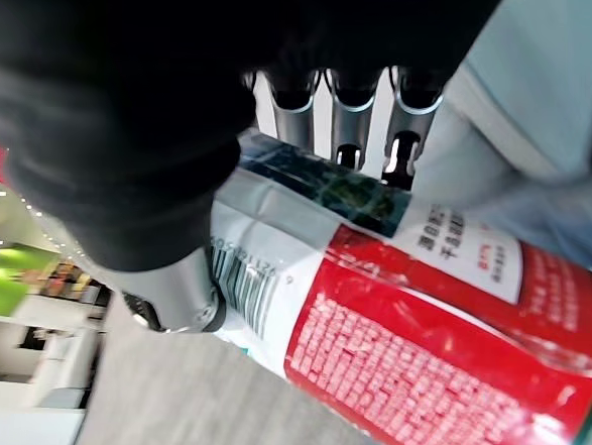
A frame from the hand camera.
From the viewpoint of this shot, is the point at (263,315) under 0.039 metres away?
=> No.
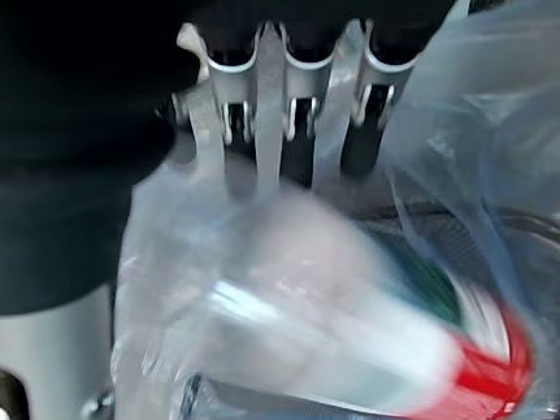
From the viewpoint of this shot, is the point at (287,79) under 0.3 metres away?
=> Yes.
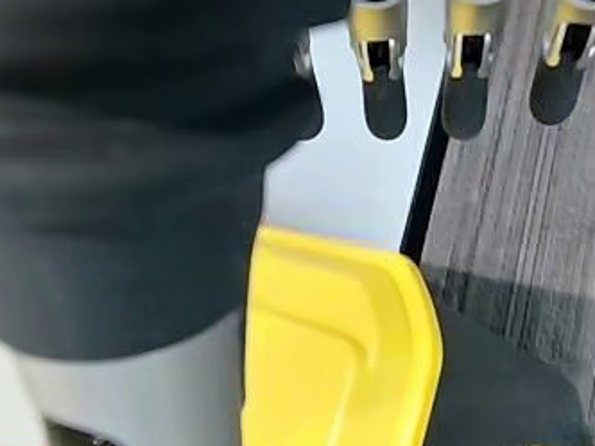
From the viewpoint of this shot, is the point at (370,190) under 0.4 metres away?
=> No.
